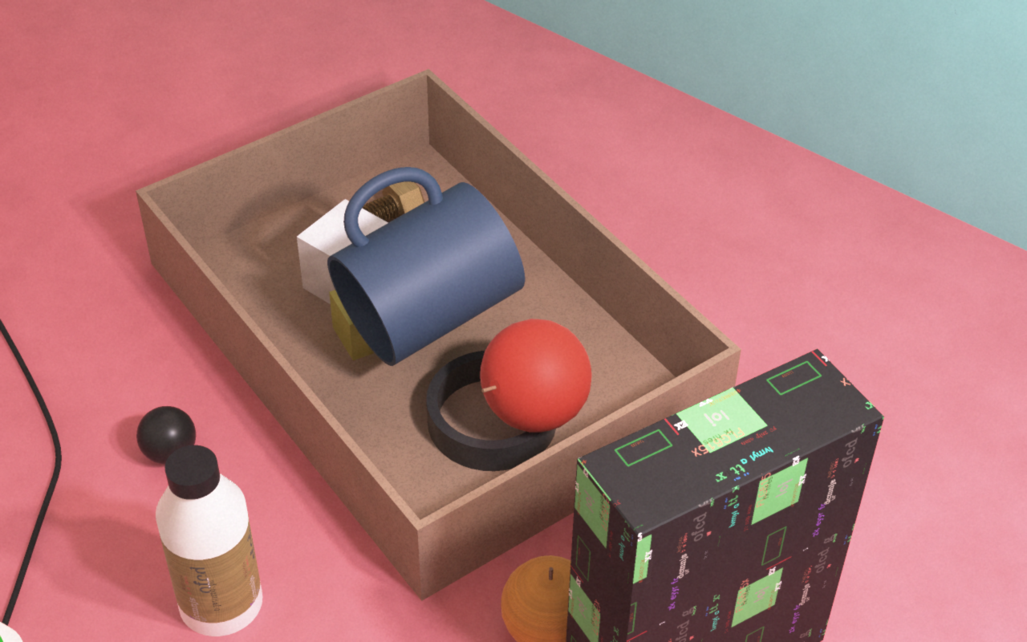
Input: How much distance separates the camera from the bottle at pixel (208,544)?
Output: 91.5 cm
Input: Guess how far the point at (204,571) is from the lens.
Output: 93.2 cm
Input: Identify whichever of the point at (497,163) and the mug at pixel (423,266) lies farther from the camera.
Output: The point at (497,163)
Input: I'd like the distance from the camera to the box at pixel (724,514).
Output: 80.6 cm
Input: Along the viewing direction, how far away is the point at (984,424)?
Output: 110.9 cm
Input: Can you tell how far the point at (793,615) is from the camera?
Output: 93.5 cm
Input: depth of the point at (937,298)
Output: 119.7 cm
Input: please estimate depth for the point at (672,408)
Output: 104.8 cm
